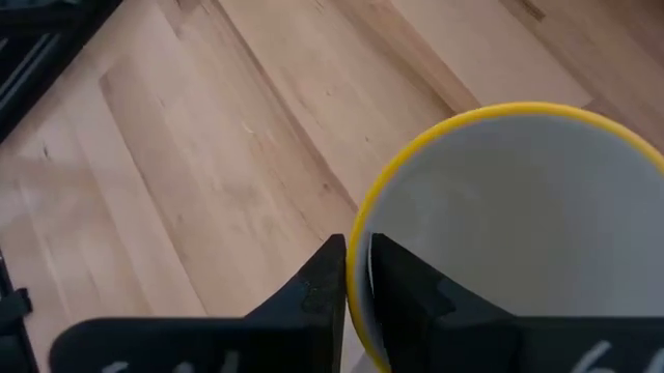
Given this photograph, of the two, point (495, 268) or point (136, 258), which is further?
point (136, 258)

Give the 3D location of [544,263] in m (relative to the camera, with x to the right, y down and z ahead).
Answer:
(0.074, 0.026, 0.116)

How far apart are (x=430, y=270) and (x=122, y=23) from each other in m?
0.347

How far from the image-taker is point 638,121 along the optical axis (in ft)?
0.536

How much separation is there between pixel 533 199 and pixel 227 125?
0.206 metres

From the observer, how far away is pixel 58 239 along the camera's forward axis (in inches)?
12.17

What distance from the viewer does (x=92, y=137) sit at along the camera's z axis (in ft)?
0.992

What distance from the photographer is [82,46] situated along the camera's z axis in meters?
0.315

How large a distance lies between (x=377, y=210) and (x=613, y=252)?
7.6cm

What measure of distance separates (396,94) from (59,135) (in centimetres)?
32.1

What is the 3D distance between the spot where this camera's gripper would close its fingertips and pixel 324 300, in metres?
0.047

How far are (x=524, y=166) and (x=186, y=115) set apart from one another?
242 millimetres

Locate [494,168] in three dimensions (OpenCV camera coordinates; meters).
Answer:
(0.053, -0.007, 0.109)

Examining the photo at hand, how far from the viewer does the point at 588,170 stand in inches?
3.68

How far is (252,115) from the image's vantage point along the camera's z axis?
0.243m

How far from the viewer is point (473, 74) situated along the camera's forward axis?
0.629 feet

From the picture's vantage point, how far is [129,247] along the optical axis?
10.89 inches

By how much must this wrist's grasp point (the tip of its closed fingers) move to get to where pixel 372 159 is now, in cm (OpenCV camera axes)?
(1.6, -3.7, 10.0)

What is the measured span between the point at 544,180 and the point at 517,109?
0.118 ft

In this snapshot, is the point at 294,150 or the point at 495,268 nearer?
the point at 495,268

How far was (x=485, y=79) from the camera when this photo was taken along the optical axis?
0.189 metres

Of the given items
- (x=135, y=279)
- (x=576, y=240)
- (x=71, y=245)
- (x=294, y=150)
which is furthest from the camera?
(x=71, y=245)

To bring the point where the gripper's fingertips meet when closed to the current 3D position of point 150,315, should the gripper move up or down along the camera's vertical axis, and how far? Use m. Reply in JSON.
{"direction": "down", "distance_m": 0.081}

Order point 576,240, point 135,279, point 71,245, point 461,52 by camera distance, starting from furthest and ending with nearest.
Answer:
point 71,245 → point 135,279 → point 461,52 → point 576,240

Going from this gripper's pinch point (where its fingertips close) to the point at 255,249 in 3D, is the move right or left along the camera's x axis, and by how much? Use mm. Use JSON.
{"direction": "left", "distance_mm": 62}

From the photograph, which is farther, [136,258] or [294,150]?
[136,258]

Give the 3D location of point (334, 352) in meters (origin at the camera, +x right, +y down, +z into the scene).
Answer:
(0.001, 0.033, 0.067)
